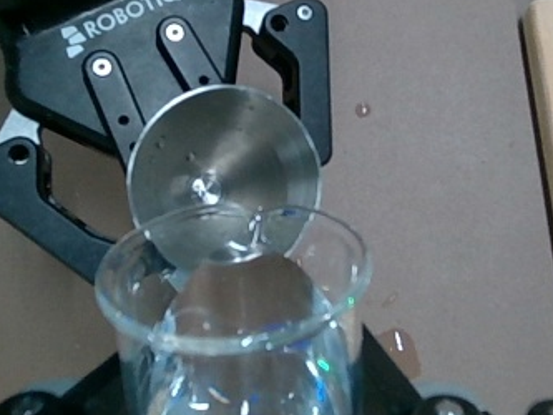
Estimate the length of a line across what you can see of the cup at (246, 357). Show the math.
True span ≈ 4.5 cm
Endpoints: (122, 357), (359, 357)
Span in the image = 359 − 122 = 237 px
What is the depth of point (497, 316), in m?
0.280
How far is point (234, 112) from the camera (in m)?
0.157
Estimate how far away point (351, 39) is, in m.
0.317
